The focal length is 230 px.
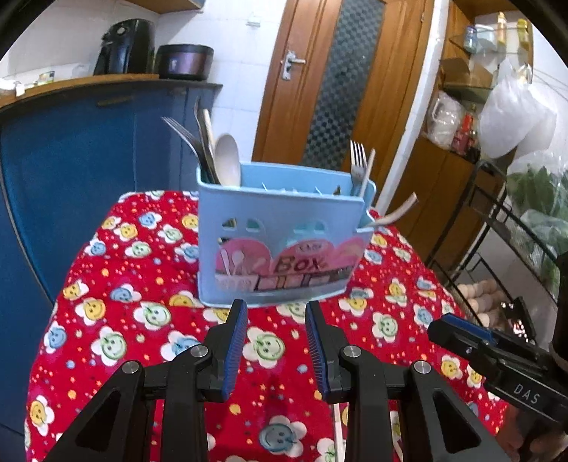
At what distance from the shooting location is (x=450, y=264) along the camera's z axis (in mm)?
737

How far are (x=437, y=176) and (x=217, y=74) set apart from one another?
51.26 inches

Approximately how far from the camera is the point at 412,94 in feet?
3.575

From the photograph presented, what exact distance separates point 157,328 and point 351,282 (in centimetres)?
25.7

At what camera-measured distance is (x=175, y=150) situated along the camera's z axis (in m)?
0.917

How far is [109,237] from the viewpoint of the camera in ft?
0.908

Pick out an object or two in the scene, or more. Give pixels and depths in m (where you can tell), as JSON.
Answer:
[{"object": "blue kitchen counter", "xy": [75, 138]}, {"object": "red flowered tablecloth", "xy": [131, 289], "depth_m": 0.222}, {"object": "fork", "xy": [357, 161], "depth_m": 0.260}, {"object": "white spoon", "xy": [227, 159], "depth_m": 0.201}, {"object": "black air fryer", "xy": [126, 45]}, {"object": "wooden door", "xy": [340, 74], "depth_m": 1.086}]

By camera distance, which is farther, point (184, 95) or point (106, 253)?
point (184, 95)

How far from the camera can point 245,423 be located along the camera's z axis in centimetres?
13.5

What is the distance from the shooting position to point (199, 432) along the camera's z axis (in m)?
0.042

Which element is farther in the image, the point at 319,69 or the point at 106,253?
the point at 319,69

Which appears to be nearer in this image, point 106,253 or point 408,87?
point 106,253

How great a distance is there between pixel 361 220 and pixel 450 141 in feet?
3.577

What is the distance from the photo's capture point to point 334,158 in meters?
1.370

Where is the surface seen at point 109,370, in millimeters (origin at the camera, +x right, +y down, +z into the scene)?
(-149, 117, 131)

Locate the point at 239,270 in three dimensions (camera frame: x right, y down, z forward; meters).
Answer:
(-0.041, 0.036, 0.212)

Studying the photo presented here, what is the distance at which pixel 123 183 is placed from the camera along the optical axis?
1.983 ft

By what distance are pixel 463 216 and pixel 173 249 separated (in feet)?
3.056
